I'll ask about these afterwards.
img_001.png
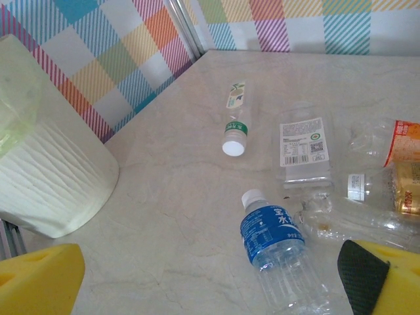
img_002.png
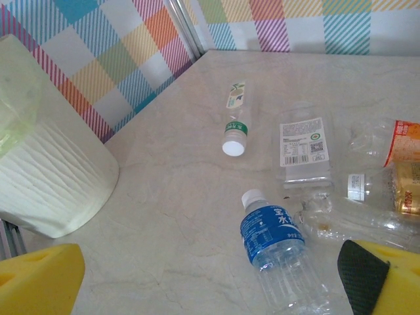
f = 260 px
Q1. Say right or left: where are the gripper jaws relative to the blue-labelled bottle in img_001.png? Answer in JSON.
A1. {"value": "left"}

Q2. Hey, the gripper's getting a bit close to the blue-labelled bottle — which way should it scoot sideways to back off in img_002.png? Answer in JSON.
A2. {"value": "left"}

